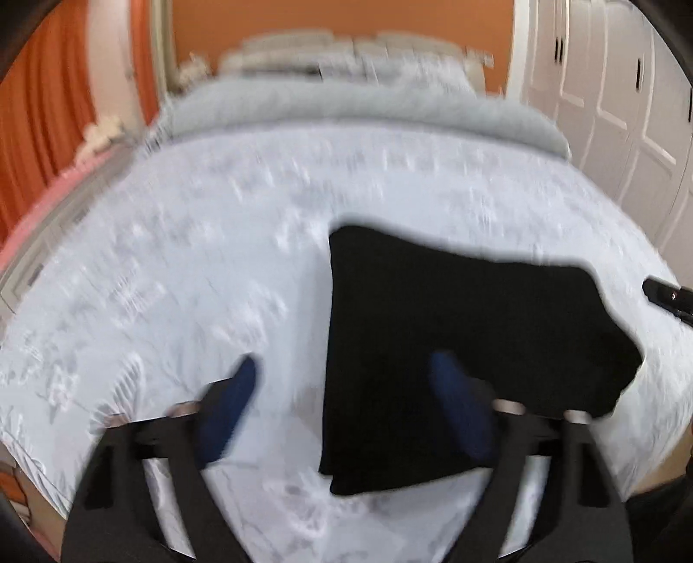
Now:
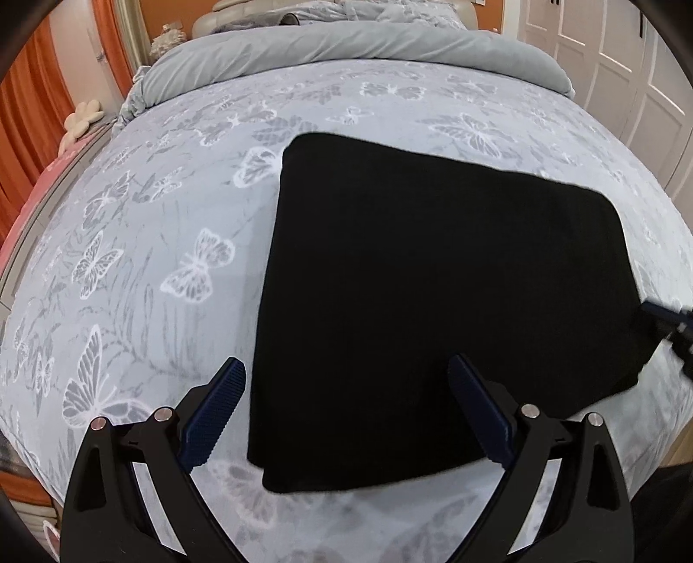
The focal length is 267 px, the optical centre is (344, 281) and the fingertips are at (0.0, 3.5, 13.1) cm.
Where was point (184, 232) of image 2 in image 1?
[232, 281]
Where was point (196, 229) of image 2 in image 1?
[245, 282]
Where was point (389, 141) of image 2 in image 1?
[411, 221]
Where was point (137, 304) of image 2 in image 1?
[187, 342]
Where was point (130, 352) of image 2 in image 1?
[181, 387]
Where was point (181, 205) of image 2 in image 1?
[226, 255]
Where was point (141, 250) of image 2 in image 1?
[188, 293]
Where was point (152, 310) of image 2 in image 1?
[204, 350]
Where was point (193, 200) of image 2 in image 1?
[238, 251]
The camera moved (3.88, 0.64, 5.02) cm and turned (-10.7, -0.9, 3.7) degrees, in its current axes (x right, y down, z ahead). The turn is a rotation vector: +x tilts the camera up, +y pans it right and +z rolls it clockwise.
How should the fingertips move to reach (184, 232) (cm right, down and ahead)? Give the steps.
Same point in image 1: (232, 281)
Lens distortion: too large to triangulate
Estimated depth ≈ 23.1 cm
Right of the camera ≈ -16.2 cm
Down from the camera ≈ -5.0 cm
Offset = (right, down, depth) − fingertips = (-16.2, -5.0, 23.1) − (0.0, 3.5, 13.1) = (-16.2, -8.5, 10.0) cm
Is that point where the fingertips would close? no
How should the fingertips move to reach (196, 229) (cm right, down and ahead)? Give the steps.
Same point in image 1: (245, 282)
Lens distortion: too large to triangulate
Estimated depth ≈ 23.1 cm
Right of the camera ≈ -14.6 cm
Down from the camera ≈ -5.1 cm
Offset = (right, down, depth) − fingertips = (-14.6, -5.1, 23.1) − (0.0, 3.5, 13.1) = (-14.6, -8.6, 10.0) cm
Is that point where the fingertips would close? no
